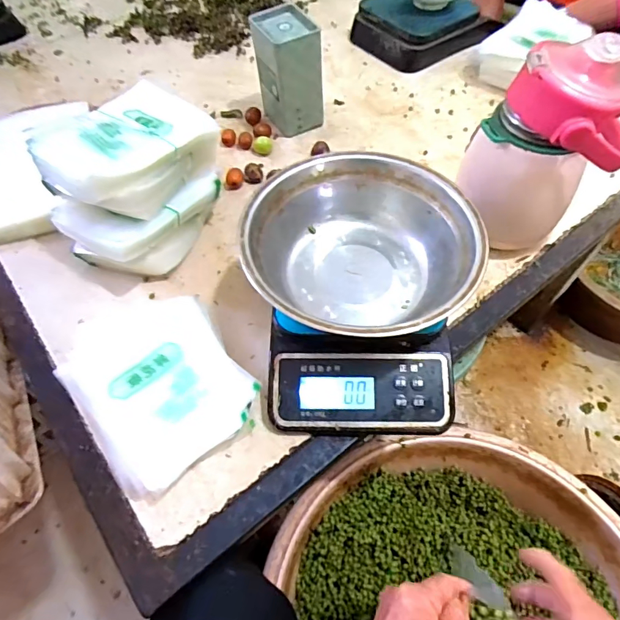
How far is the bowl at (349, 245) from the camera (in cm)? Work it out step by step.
Endpoints: (240, 246), (488, 246)
Real span ≈ 21.0 cm
Span in the image = 488 - 240 = 248 px
Focal length ≈ 440 px
Depth = focal length * real span / span in the image = 440 * 21.0 / 248 = 37.3 cm
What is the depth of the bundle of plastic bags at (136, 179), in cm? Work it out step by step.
Endpoints: (141, 80), (141, 275)
Real span ≈ 20.0 cm
Span in the image = 275 - 80 = 195 px
Depth = focal length * real span / span in the image = 440 * 20.0 / 195 = 45.1 cm
